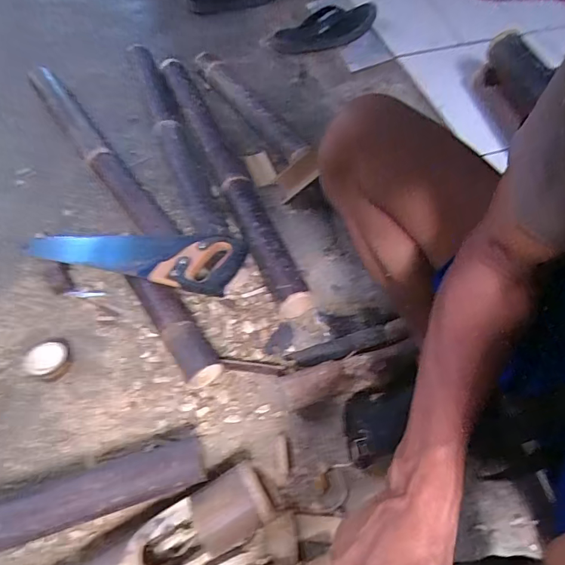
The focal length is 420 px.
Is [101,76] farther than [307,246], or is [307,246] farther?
[101,76]

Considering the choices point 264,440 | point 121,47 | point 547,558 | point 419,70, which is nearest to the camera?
point 547,558

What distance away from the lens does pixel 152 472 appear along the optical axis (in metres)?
0.546

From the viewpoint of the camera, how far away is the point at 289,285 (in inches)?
27.25

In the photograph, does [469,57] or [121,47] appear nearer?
[469,57]

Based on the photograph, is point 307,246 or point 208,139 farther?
point 208,139

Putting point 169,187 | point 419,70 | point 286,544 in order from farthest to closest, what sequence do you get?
point 419,70 > point 169,187 > point 286,544

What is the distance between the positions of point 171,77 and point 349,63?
1.427 ft

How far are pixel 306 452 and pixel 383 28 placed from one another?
1.039m

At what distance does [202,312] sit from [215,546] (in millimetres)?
355

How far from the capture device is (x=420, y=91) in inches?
38.79

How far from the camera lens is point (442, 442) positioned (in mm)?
332

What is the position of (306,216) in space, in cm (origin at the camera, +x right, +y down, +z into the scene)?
(4.8, -13.4, 85.3)

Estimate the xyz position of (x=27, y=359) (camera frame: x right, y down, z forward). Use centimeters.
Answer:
(-41.1, 12.4, 67.9)

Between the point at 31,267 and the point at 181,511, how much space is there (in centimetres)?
52.6

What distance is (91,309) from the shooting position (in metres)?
0.748

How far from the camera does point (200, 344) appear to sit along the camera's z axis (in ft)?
2.146

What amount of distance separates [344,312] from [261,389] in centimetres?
19.5

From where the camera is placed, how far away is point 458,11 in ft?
3.765

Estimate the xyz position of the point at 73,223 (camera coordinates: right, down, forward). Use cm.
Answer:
(-43.2, -12.1, 87.0)

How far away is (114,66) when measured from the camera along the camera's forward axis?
42.81 inches

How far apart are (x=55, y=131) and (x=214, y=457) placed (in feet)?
2.647

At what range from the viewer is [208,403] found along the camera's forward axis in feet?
2.148
